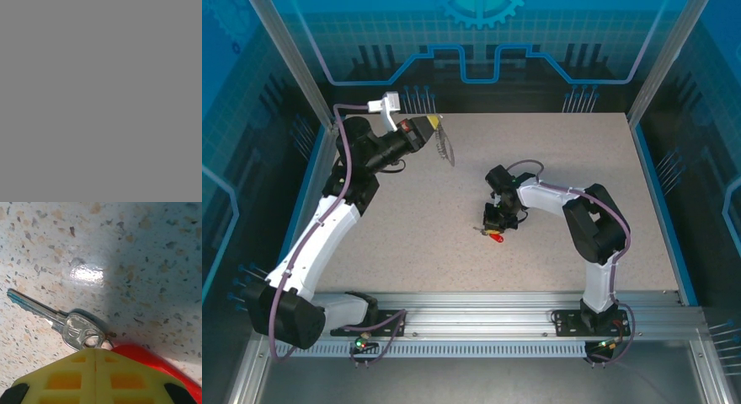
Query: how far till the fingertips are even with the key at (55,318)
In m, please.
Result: 0.017 metres
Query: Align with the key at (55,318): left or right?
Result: Left
